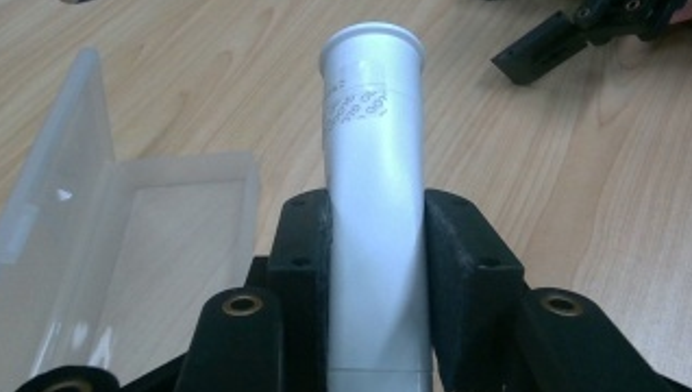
**Question:** Which sits in front relative to the camera, the surface at x=373, y=203 or the surface at x=209, y=258? Answer in a sentence.
**Answer:** When the surface at x=373, y=203 and the surface at x=209, y=258 are compared by distance to the camera, the closer is the surface at x=373, y=203.

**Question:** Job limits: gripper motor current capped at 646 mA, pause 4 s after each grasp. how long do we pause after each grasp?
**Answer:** The pause is 4 s after each grasp.

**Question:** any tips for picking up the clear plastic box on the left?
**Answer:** Grip gently, mind the raised lid

**Question:** What depth does the camera see the silvery-white tube at x=375, y=225 at? In m, please. Answer in a sentence.
**Answer:** The estimated depth of the silvery-white tube at x=375, y=225 from the camera is 0.099 m.

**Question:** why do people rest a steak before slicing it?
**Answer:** Resting helps the meat hold on to more of its juices when it's cut.

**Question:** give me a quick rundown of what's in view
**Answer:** A black two-fingered gripper is holding a white cylinder with faint printed text near its top. An open clear plastic box sits to the left on a light wood-grain surface. Part of another black mechanical piece shows at the top right.

**Question:** I'd like the distance from the camera to the surface at x=523, y=18. In m, please. Answer in a sentence.
**Answer:** The distance between the lens and the surface at x=523, y=18 is 0.297 m.

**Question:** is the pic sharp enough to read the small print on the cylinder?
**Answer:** Not really, it's too soft

**Question:** Distance between the silvery-white tube at x=375, y=225 and the surface at x=194, y=210 please
In m, please. Answer in a sentence.
**Answer:** The estimated distance from the surface at x=194, y=210 to the silvery-white tube at x=375, y=225 is 0.159 m.

